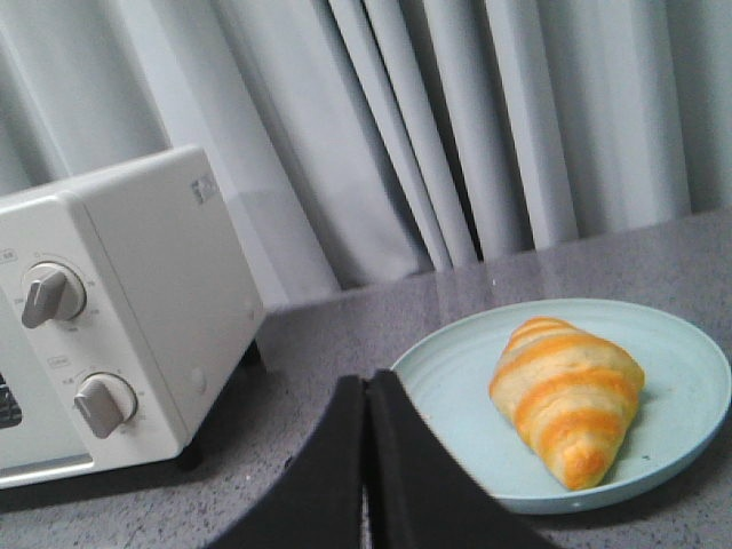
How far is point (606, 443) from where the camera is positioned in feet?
0.905

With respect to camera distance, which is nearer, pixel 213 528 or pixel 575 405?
pixel 575 405

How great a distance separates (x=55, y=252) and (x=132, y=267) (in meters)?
0.044

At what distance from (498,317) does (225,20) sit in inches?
17.27

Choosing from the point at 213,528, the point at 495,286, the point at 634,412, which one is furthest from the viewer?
the point at 495,286

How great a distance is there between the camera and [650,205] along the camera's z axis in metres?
0.590

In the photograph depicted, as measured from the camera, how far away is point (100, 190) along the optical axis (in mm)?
343

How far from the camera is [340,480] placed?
75 millimetres

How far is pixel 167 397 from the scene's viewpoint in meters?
0.361

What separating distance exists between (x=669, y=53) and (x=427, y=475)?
1.947 ft

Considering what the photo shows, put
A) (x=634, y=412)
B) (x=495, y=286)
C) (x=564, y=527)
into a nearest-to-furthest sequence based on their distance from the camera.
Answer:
(x=564, y=527) < (x=634, y=412) < (x=495, y=286)

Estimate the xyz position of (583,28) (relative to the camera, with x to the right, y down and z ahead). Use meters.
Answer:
(0.208, -0.228, 0.550)

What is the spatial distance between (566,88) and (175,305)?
1.436 feet

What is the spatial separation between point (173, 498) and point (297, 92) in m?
0.426

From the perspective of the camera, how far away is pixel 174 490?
0.379 metres

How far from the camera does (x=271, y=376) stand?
49.7 centimetres

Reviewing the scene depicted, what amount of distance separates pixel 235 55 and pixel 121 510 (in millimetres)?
464

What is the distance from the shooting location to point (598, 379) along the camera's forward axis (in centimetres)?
29.8

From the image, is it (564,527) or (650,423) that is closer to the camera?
(564,527)

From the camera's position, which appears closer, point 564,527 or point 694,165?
point 564,527

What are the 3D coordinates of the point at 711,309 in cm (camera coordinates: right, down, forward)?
(24.4, 3.3, 40.5)

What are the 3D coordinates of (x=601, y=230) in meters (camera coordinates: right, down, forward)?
(0.255, -0.036, 0.622)

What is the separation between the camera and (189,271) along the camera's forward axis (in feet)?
1.377
